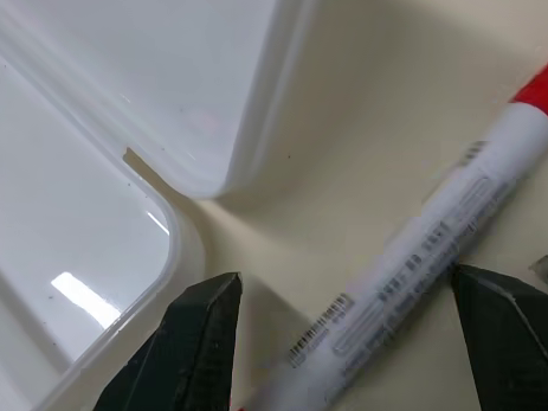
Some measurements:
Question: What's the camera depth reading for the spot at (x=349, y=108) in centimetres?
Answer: 12.0 centimeters

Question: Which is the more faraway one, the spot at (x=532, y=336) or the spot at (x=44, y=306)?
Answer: The spot at (x=44, y=306)

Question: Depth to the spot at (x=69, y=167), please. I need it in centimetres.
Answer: 12.9 centimeters

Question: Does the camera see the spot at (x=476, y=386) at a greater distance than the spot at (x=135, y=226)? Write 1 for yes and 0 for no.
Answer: 0

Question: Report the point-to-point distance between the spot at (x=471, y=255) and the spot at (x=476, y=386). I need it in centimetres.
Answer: 2.9 centimeters

